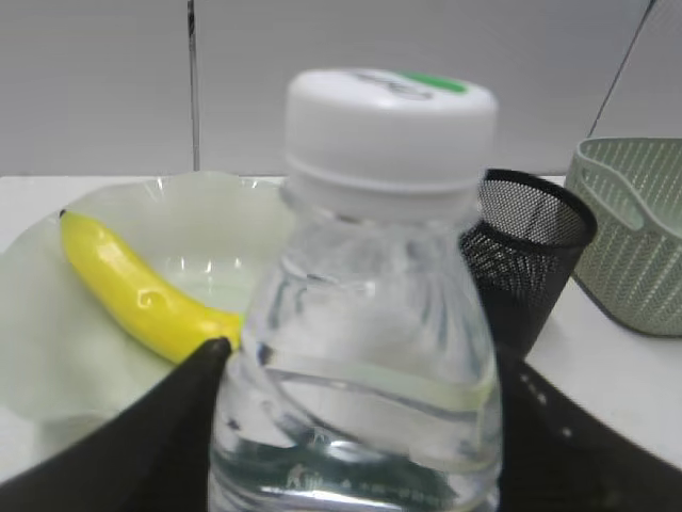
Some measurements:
If the gripper moves 3 inches in the direction it points, is it still short of the banana, or not?
1. Yes 2. No
1

Is the gripper more to the left than the banana is?
1. No 2. Yes
1

